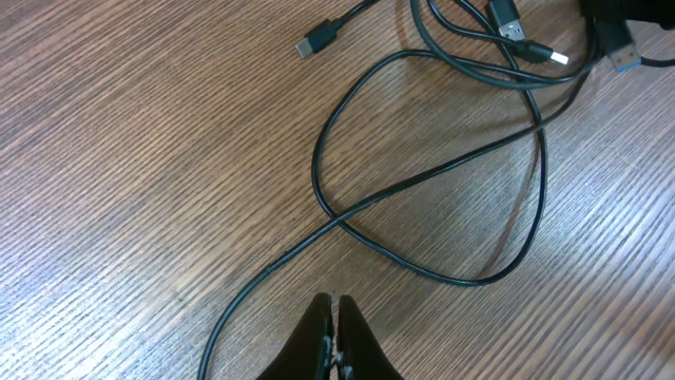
<question>Give the pixel coordinates of the blue-tipped plug.</question>
<answer>x=624, y=58</answer>
<question>Locate a small dark flat plug and estimate the distance from the camera (inches).</question>
<answer>x=314, y=44, 7 inches</answer>
